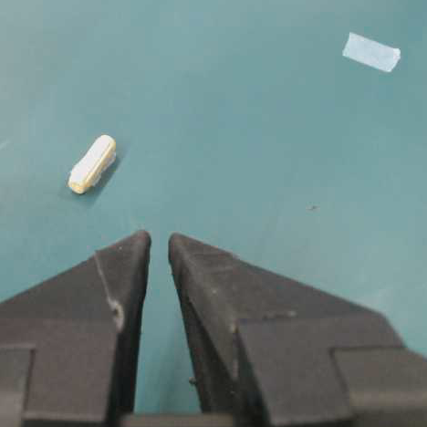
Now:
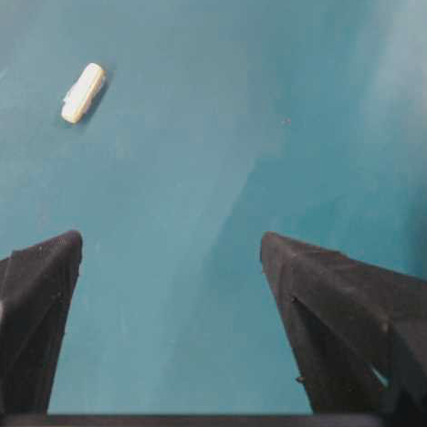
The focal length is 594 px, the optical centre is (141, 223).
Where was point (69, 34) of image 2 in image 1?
[79, 111]
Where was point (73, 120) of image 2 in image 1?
[80, 191]
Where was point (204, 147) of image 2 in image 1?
[229, 224]
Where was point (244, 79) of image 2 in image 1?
[267, 160]
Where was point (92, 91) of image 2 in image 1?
[103, 161]
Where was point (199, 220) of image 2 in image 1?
hidden
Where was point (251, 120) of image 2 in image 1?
[278, 200]
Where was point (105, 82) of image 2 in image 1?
[116, 157]
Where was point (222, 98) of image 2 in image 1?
[244, 176]
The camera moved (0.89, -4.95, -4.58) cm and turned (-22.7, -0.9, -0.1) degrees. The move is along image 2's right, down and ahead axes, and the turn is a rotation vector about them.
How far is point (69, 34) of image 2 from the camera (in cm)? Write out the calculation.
Same point in image 1: (79, 111)
Lens distortion: small
Without the rotation = (79, 111) rotated by (22.7, 0.9, 0.1) degrees = (79, -168)
Parallax in y = -168 - 34 = -202 px
Pixels from centre = -168 - 223 = -391 px
Depth = (focal length * move down - pixels from centre * move ahead) / parallax = (594 * (-4.95) - (-391) * (-4.58)) / (-202) = (-2940.3 - 1790.78) / (-202) = -4731.08 / (-202) = 23.4 cm
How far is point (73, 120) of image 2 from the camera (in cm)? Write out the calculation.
Same point in image 1: (80, 191)
Lens distortion: small
Without the rotation = (80, 191) rotated by (22.7, 0.9, 0.1) degrees = (84, -64)
Parallax in y = -64 - 120 = -184 px
Pixels from centre = -64 - 223 = -287 px
Depth = (focal length * move down - pixels from centre * move ahead) / parallax = (594 * (-4.95) - (-287) * (-4.58)) / (-184) = (-2940.3 - 1314.46) / (-184) = -4254.76 / (-184) = 23.1 cm
